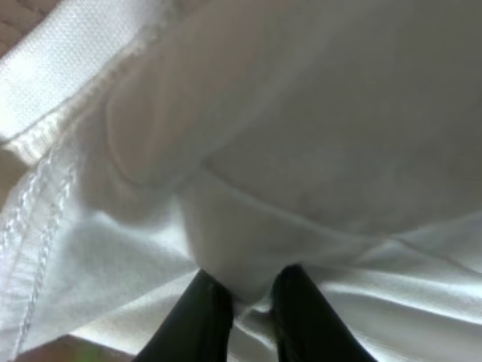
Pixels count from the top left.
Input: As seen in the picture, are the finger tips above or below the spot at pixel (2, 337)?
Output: In the picture, the finger tips are above the spot at pixel (2, 337).
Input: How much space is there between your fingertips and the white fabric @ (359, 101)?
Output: Estimated at 0.052m.
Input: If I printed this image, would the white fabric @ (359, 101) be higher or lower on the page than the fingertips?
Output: The white fabric @ (359, 101) is higher in the image.
